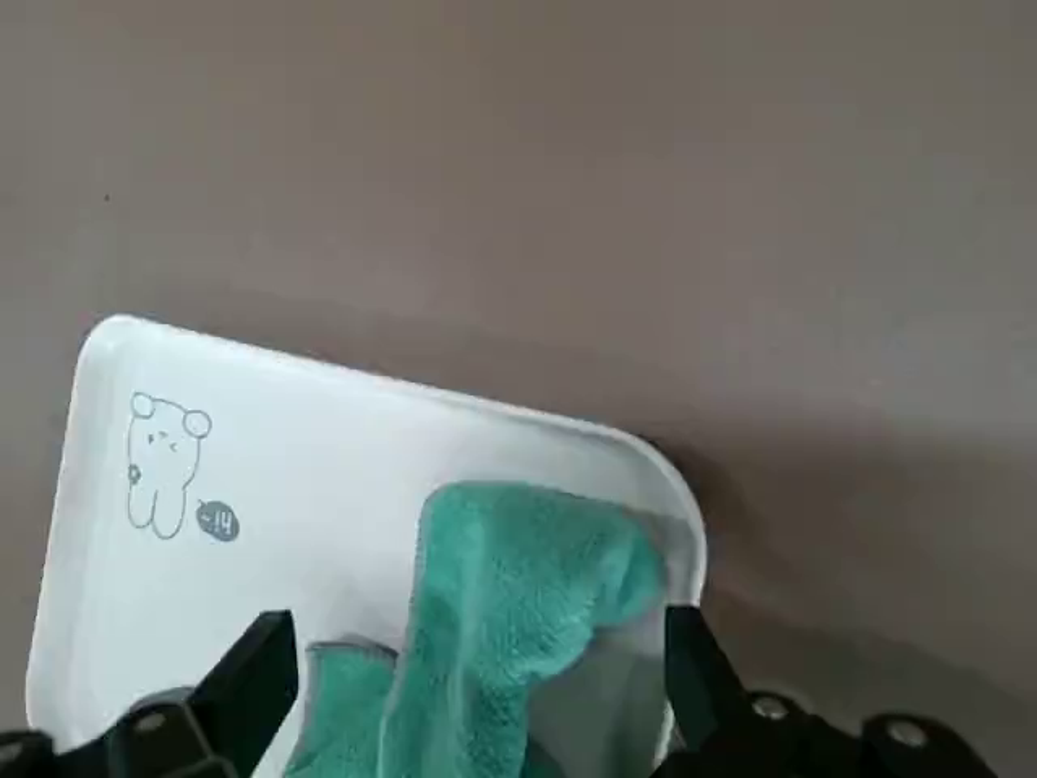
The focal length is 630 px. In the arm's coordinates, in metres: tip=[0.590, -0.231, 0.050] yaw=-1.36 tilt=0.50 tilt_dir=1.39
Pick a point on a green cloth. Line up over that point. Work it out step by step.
Green cloth: pixel (524, 568)
Where the gripper would land: (509, 599)
Gap right in the image ≈ 0.003 m
Gap up in the image ≈ 0.009 m
Image right, in the arm's axes = (cos(yaw), sin(yaw)) = (cos(-1.36), sin(-1.36)) = (0.209, -0.978)
Image up, in the arm's axes = (-sin(yaw), cos(yaw)) = (0.978, 0.209)
Move = gap right · image right + gap up · image up = 0.003 · (0.209, -0.978) + 0.009 · (0.978, 0.209) = (0.009, -0.001) m
New position = tip + move = (0.590, -0.231) + (0.009, -0.001) = (0.599, -0.232) m
Length of the move = √(0.009² + (-0.001)²) = 0.009 m
Lined up already (within 0.02 m)? 0.009 < 0.02, so yes
